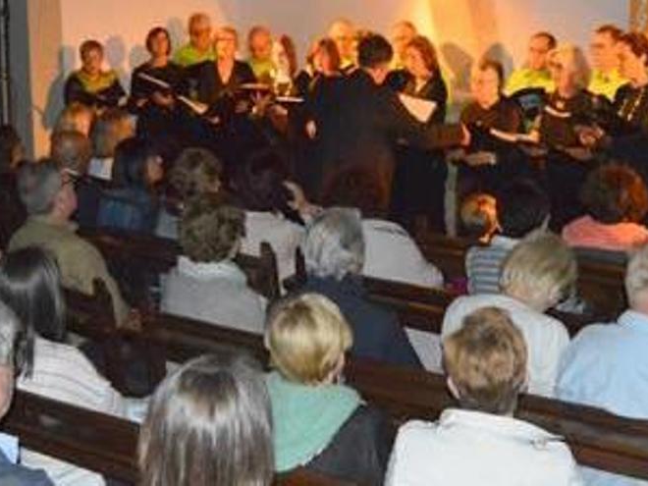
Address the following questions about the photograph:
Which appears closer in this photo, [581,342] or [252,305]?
[581,342]

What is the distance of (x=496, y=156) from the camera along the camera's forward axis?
51.0 feet

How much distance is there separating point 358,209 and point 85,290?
1423 millimetres

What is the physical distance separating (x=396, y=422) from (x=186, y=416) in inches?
101

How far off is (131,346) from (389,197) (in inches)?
340

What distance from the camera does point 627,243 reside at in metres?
9.61

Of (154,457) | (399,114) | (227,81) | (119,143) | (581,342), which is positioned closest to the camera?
(154,457)

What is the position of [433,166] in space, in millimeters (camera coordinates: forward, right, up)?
(16630, 781, 547)

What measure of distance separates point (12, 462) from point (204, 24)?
14237mm

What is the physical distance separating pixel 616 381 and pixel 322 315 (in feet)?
3.34

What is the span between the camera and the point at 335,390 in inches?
221

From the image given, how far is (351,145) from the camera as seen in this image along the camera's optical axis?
14.7 metres

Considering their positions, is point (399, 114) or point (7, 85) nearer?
point (399, 114)

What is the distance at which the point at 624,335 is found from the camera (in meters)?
6.23

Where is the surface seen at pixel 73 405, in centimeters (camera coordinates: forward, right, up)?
(581, -62, -40)

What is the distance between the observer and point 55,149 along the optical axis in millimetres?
11381

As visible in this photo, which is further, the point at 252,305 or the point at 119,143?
the point at 119,143

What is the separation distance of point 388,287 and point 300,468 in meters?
3.50

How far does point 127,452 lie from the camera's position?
558 cm

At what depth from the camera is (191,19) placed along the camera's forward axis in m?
18.5

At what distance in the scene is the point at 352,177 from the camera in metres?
9.77

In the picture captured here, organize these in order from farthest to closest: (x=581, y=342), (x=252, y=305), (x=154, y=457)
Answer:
(x=252, y=305) > (x=581, y=342) > (x=154, y=457)

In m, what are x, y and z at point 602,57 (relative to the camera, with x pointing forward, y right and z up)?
(15.66, 1.87, 1.25)
